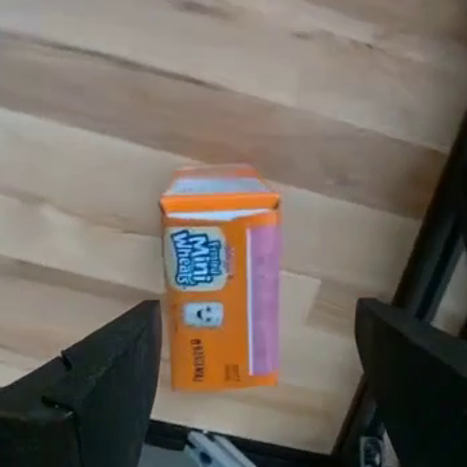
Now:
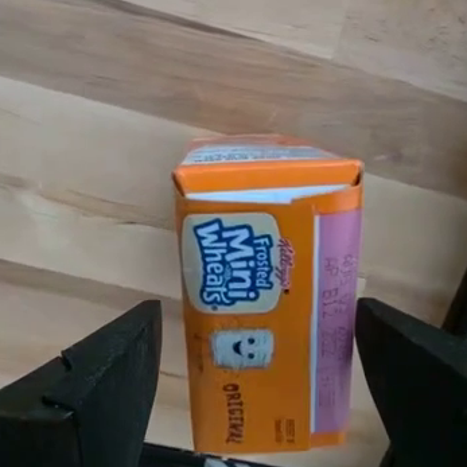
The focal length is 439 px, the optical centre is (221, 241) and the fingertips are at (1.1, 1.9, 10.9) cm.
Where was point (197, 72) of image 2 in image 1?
[184, 114]
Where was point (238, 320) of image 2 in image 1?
[199, 295]
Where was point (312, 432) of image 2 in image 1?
[251, 374]
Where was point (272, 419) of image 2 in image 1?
[223, 364]
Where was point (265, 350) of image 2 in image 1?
[218, 316]
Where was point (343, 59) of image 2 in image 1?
[300, 105]
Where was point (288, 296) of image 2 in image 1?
[231, 280]
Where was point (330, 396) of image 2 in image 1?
[264, 349]
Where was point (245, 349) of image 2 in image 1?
[204, 315]
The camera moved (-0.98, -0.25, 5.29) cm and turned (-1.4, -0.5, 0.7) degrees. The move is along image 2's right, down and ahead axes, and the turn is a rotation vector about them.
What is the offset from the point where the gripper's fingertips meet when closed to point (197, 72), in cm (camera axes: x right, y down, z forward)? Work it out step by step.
Match in image 1: (184, 114)
Lens distortion: small
Corrected for the turn = (184, 114) rotated by (1.4, 0.5, -0.7) degrees = (186, 103)
Shift in y = 103 − 72 = 31 px
Pixels from centre = 103 − 241 = -138 px
Depth = (focal length × move down − pixels from centre × move ahead) / shift = (439 × (-0.25) − (-138) × 5.29) / 31 = (-109.75 − (-730.02)) / 31 = 620.27 / 31 = 20.0 cm
Right of the camera = (x − centre x) × depth / focal length = (197 − 221) × 20.0 / 439 = -1.1 cm
Down from the camera = (y − centre y) × depth / focal length = (72 − 241) × 20.0 / 439 = -7.7 cm
Offset = (right, down, depth) − fingertips = (-1.1, -7.7, 20.0) − (1.1, 1.9, 10.9) = (-2.2, -9.6, 9.1) cm
Between the fingers? no
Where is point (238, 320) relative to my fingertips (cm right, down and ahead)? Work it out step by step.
Match in image 1: (199, 295)
Lens distortion: small
Corrected for the turn = (199, 295) rotated by (1.4, 0.5, -0.7) degrees = (203, 284)
Shift in y = 284 − 320 = -36 px
Pixels from centre = 284 − 241 = 43 px
Depth = (focal length × move down − pixels from centre × move ahead) / shift = (439 × (-0.25) − 43 × 5.29) / (-36) = (-109.75 − 227.47) / (-36) = -337.22 / (-36) = 9.4 cm
Right of the camera = (x − centre x) × depth / focal length = (238 − 221) × 9.4 / 439 = 0.4 cm
Down from the camera = (y − centre y) × depth / focal length = (320 − 241) × 9.4 / 439 = 1.7 cm
Offset = (right, down, depth) − fingertips = (0.4, 1.7, 9.4) − (1.1, 1.9, 10.9) = (-0.7, -0.2, -1.5) cm
Between the fingers? yes
